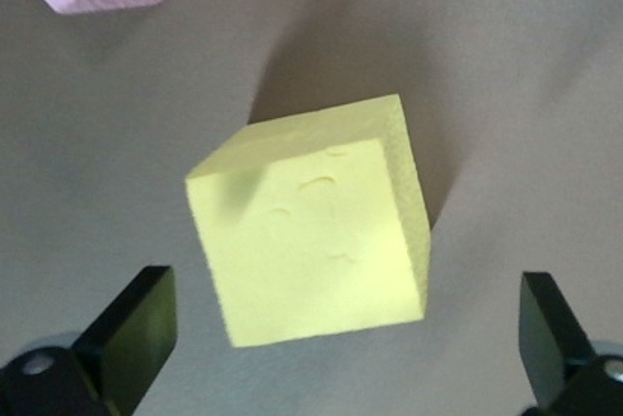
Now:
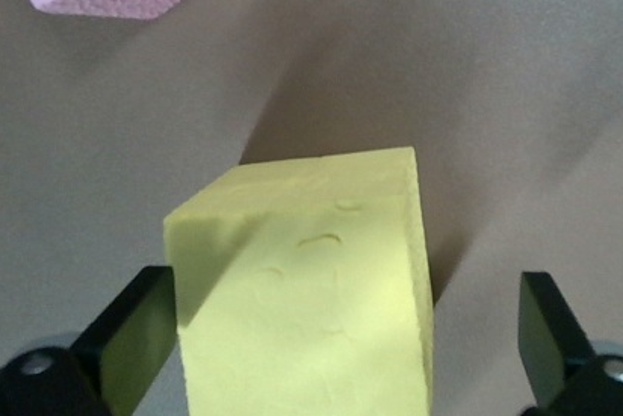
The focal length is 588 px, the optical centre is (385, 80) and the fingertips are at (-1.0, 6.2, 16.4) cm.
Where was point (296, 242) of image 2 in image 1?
[297, 186]
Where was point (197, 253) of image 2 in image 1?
[216, 203]
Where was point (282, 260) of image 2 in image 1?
[287, 202]
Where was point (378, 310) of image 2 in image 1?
[372, 236]
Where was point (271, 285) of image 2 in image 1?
[281, 222]
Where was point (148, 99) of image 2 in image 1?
[162, 75]
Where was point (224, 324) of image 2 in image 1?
[246, 257]
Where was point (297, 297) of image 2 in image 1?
[303, 230]
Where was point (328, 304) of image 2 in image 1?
[330, 234]
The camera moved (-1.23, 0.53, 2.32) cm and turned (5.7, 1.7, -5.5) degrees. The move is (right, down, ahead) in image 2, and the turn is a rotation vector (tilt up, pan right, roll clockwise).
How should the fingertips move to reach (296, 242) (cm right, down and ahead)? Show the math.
Match in image 1: (297, 186)
Lens distortion: small
Without the rotation = (297, 186) rotated by (-5.7, -1.7, 5.5) degrees = (264, 238)
Disparity in x = 264 - 296 = -32 px
Pixels from centre = 264 - 385 = -121 px
Depth = (focal length * move right - pixels from centre * move ahead) / disparity = (588 * (-1.23) - (-121) * 2.32) / (-32) = (-723.24 - (-280.72)) / (-32) = -442.52 / (-32) = 13.8 cm
Right of the camera = (x - centre x) * depth / focal length = (296 - 385) * 13.8 / 588 = -2.1 cm
Down from the camera = (y - centre y) * depth / focal length = (242 - 80) * 13.8 / 588 = 3.8 cm
From the fingertips = (right, down, depth) - fingertips = (-2.1, 3.8, 13.8) - (-1.0, 6.2, 16.4) = (-1.1, -2.4, -2.6) cm
Would the fingertips close on that exact spot? no
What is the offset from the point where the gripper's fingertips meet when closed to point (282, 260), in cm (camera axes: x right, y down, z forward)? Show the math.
Match in image 1: (287, 202)
Lens distortion: small
Without the rotation = (287, 202) rotated by (-5.7, -1.7, 5.5) degrees = (252, 254)
Disparity in x = 252 - 282 = -30 px
Pixels from centre = 252 - 385 = -133 px
Depth = (focal length * move right - pixels from centre * move ahead) / disparity = (588 * (-1.23) - (-133) * 2.32) / (-30) = (-723.24 - (-308.56)) / (-30) = -414.68 / (-30) = 13.8 cm
Right of the camera = (x - centre x) * depth / focal length = (282 - 385) * 13.8 / 588 = -2.4 cm
Down from the camera = (y - centre y) * depth / focal length = (260 - 80) * 13.8 / 588 = 4.2 cm
From the fingertips = (right, down, depth) - fingertips = (-2.4, 4.2, 13.8) - (-1.0, 6.2, 16.4) = (-1.4, -2.0, -2.6) cm
Would the fingertips close on that exact spot? no
